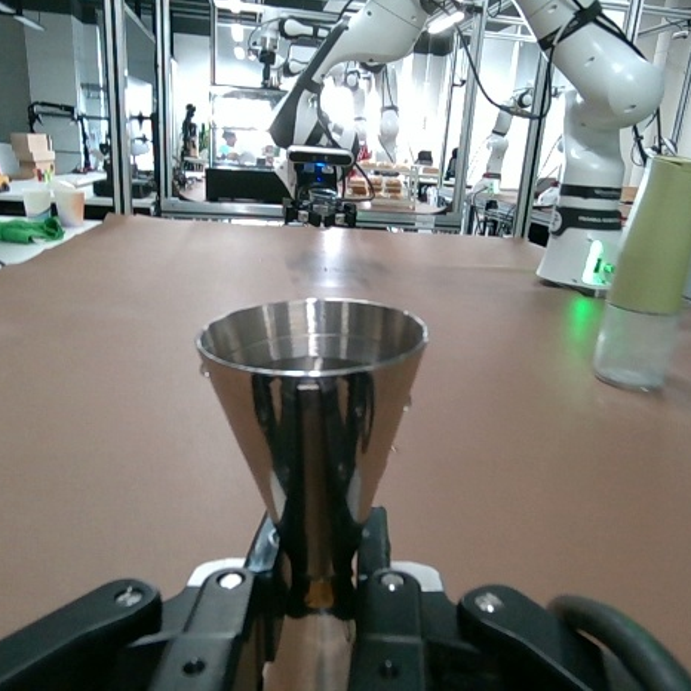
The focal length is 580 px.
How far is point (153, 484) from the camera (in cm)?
37.7
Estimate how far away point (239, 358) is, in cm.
12.6
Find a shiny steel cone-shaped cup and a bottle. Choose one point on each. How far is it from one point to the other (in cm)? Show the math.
Shiny steel cone-shaped cup: at (312, 375), depth ≈ 10.1 cm
Bottle: at (644, 301), depth ≈ 57.6 cm
Difference across the image ≈ 29.8 cm
Depth difference = 57.6 - 10.1 = 47.5 cm
Total distance = √(difference across the image² + depth difference²) = √(29.8² + 47.5²) = 56.1 cm
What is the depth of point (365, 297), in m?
0.90
